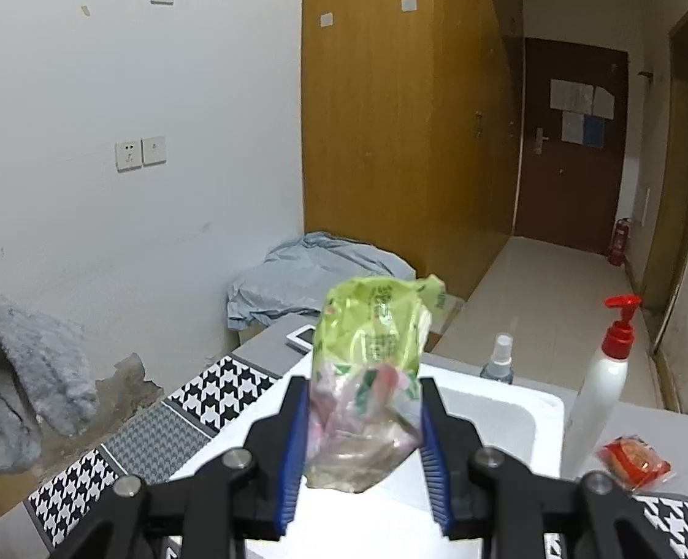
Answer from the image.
- Which is closer to where the photo was taken from, the spot at pixel 332,464 or the spot at pixel 281,262?
(A) the spot at pixel 281,262 (B) the spot at pixel 332,464
- B
- Say the depth of the spot at pixel 466,100.
(A) 0.83 m (B) 1.52 m (C) 0.25 m (D) 0.45 m
- B
- Let me know whether the spot at pixel 514,525 is farther from the camera than 0.04 m.
(A) No (B) Yes
- B
- 4 m — is the spot at pixel 661,281 closer than that to the camera?
(A) No (B) Yes
- B
- How much distance separates the camera from the spot at pixel 530,72?
(A) 2.89 m (B) 1.53 m
- A
